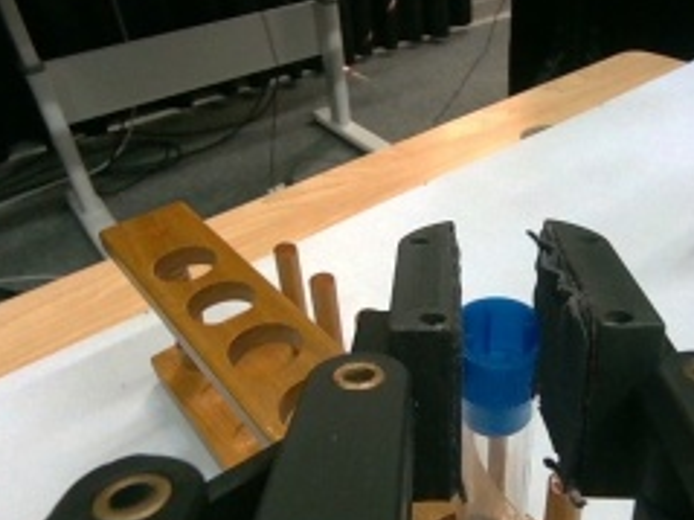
Relative to the wooden rack at (236, 358), the surface at (53, 62) is further back by 1.3 m.
Relative to the surface at (506, 225), the surface at (349, 117) is further back by 1.5 m.
Relative to the blue-capped tube at (497, 402), the surface at (477, 85) is further back by 2.1 m.
Relative to the surface at (294, 257), the surface at (341, 155) is further back by 1.6 m.
